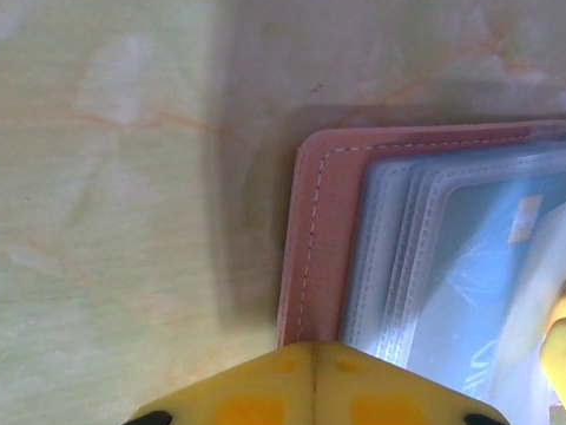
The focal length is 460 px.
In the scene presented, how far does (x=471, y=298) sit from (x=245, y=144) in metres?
0.06

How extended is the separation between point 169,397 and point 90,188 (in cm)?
3.3

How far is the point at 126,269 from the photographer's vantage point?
73 millimetres

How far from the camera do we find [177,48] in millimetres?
63

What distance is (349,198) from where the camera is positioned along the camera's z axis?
81 mm

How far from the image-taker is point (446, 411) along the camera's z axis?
2.51 inches

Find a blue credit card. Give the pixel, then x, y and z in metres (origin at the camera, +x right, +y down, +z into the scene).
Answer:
(464, 275), at (0.038, 0.013, 0.095)

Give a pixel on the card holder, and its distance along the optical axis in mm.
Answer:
[313, 228], 81 mm

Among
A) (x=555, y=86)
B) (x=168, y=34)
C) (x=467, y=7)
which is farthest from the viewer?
(x=555, y=86)

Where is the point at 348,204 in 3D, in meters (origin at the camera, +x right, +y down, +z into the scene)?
(0.012, -0.001, 0.082)

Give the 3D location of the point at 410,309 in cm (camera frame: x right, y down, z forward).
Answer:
(2.6, 1.9, 9.2)

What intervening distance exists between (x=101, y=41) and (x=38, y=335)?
4.4cm

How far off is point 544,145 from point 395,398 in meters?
0.07

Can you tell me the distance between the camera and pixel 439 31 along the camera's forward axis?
0.08 metres

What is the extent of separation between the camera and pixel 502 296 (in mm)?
106

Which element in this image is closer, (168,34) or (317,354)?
(168,34)

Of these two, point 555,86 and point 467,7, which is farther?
point 555,86

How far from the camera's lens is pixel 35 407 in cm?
7.6

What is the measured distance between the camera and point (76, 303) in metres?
0.07
